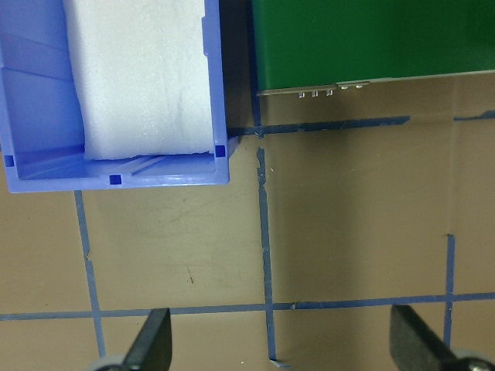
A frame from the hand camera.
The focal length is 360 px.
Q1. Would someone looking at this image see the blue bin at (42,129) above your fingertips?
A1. Yes.

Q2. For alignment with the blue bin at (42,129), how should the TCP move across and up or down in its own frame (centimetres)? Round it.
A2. Shift 22 centimetres to the left and 9 centimetres up.

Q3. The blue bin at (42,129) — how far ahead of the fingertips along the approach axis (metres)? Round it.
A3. 0.21 metres more.

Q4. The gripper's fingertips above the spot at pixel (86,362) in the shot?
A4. Yes.

